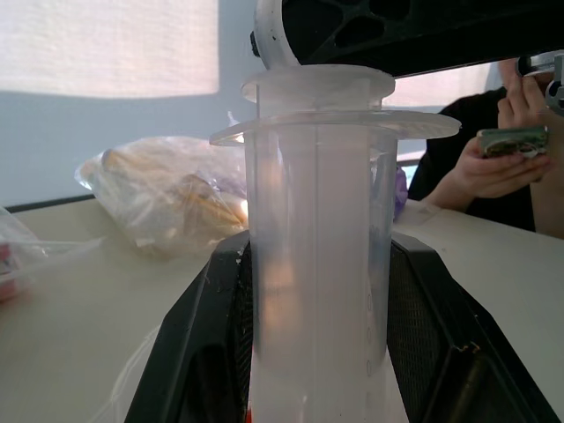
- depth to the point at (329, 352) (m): 0.080
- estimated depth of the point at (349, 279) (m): 0.077
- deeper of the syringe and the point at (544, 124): point at (544, 124)
